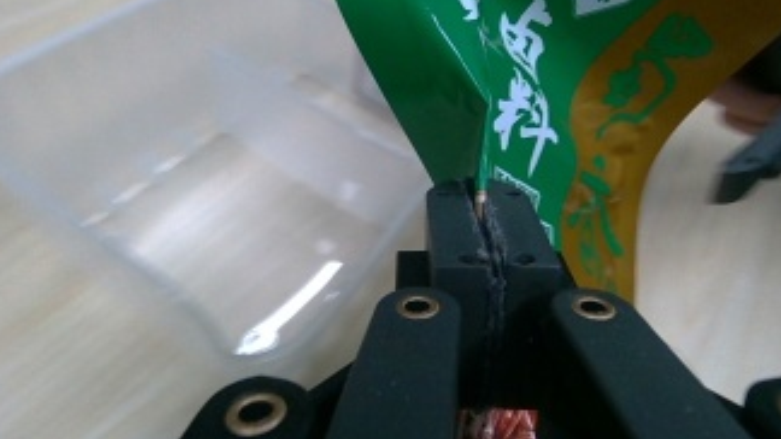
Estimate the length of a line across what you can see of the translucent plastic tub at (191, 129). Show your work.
Physical size ≈ 16.6 cm
Edges: (124, 10), (280, 353)
Apparent size = √((280 - 124)² + (353 - 10)²) = 377 px
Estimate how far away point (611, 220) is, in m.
0.17
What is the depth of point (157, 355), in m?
0.22
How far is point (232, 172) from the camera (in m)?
0.29
